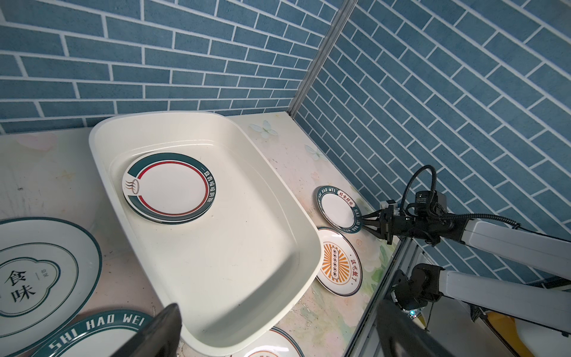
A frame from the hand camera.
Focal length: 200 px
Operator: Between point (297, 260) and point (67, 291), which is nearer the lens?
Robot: point (67, 291)
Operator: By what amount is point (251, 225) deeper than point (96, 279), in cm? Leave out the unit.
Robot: 17.5
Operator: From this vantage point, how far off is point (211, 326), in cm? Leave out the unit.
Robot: 34.1
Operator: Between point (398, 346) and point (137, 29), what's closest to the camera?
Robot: point (398, 346)
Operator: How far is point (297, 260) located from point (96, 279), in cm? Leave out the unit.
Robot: 37.0
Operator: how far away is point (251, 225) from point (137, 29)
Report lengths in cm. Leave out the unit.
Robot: 44.8
